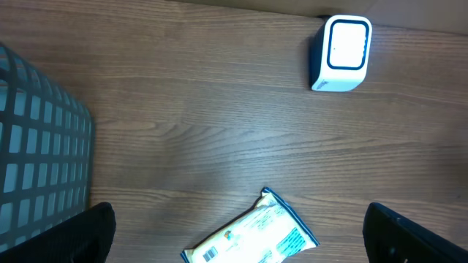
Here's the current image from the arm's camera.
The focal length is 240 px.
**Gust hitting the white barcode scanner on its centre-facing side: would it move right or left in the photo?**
right

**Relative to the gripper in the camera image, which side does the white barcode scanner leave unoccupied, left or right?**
left

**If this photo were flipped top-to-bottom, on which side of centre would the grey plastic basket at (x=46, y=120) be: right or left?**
left

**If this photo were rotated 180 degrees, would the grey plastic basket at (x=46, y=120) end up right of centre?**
yes

